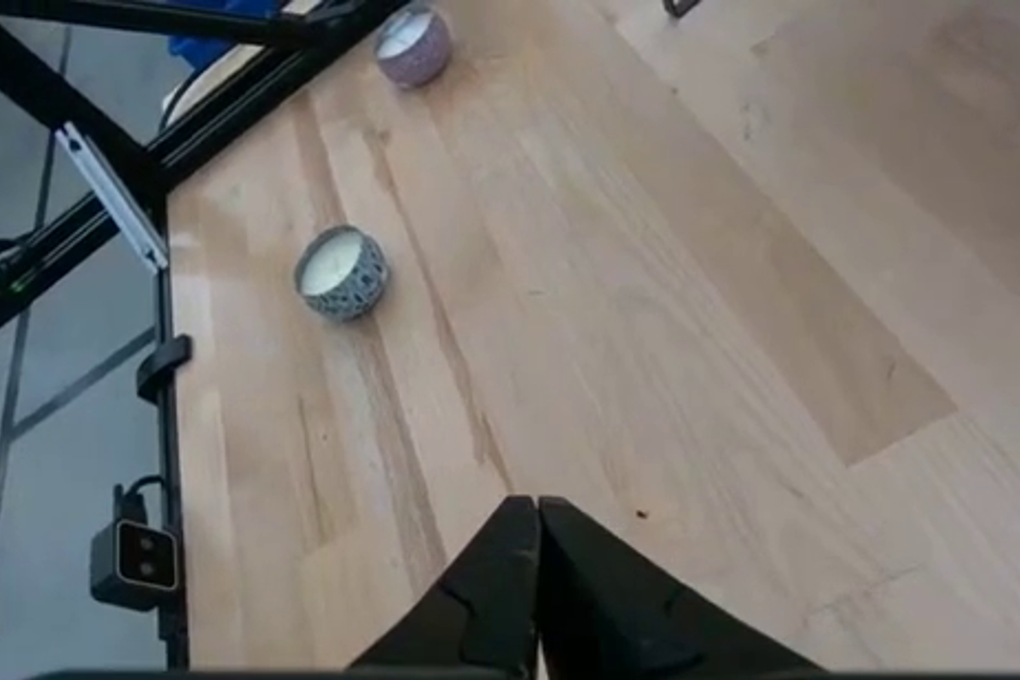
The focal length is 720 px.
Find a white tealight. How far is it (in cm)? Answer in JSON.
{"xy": [332, 261], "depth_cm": 48.4}
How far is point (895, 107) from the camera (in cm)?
36.0
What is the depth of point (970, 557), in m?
0.26
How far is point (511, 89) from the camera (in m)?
0.52
